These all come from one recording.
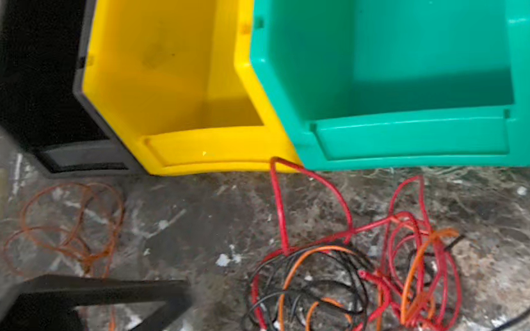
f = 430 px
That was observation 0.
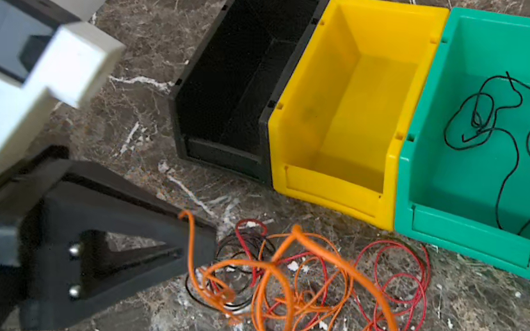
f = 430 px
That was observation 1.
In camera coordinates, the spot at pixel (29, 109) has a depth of 21.9 centimeters.
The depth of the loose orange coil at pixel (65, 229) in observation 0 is 42.1 centimeters.
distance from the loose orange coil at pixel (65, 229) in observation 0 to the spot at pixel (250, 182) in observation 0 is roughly 19.7 centimeters
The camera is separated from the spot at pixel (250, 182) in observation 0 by 29.6 centimeters.
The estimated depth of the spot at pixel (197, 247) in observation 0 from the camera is 32.1 centimeters.
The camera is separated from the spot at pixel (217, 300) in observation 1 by 42.6 centimeters.
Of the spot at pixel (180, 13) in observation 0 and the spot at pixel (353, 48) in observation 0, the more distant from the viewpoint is the spot at pixel (180, 13) in observation 0.
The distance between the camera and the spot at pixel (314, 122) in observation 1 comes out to 41.6 centimeters.
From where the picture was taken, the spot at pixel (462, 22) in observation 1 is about 32.7 centimeters away.
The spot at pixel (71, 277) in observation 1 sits 24.8 centimeters from the camera.
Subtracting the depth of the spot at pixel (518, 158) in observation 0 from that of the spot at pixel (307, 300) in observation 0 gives 10.1 centimeters.
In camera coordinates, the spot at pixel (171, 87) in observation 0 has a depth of 30.4 centimeters.
